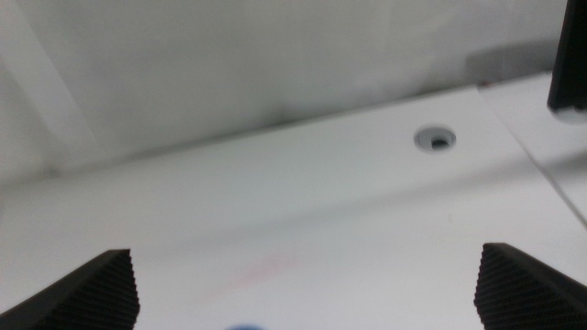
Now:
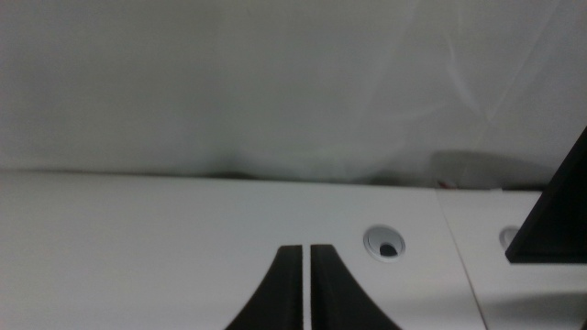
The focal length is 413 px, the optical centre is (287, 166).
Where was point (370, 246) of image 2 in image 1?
[421, 145]
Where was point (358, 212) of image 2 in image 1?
[404, 122]
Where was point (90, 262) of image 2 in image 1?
[184, 208]
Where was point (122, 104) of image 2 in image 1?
[178, 76]
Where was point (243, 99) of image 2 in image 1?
[275, 45]
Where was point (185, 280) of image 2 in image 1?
[264, 204]
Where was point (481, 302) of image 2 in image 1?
[543, 165]
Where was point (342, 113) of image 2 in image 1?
[366, 35]
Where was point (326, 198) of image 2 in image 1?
[372, 119]
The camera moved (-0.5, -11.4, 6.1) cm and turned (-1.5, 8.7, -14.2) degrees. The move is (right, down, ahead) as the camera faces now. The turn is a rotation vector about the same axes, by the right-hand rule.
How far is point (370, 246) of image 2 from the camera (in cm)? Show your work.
Match in image 1: (421, 145)
Lens distortion: small
Corrected for the turn = (421, 145) rotated by (1.5, -8.7, 14.2) degrees = (357, 160)
Parallax in y = 160 - 246 = -86 px
Pixels from centre = 160 - 166 = -6 px
Depth = (focal length * move down - pixels from centre * move ahead) / parallax = (413 * (-11.4) - (-6) * 6.1) / (-86) = (-4708.2 - (-36.6)) / (-86) = -4671.6 / (-86) = 54.3 cm
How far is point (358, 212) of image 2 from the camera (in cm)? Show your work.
Match in image 1: (404, 122)
Lens distortion: small
Corrected for the turn = (404, 122) rotated by (1.5, -8.7, 14.2) degrees = (348, 134)
Parallax in y = 134 - 212 = -78 px
Pixels from centre = 134 - 166 = -32 px
Depth = (focal length * move down - pixels from centre * move ahead) / parallax = (413 * (-11.4) - (-32) * 6.1) / (-78) = (-4708.2 - (-195.2)) / (-78) = -4513 / (-78) = 57.9 cm
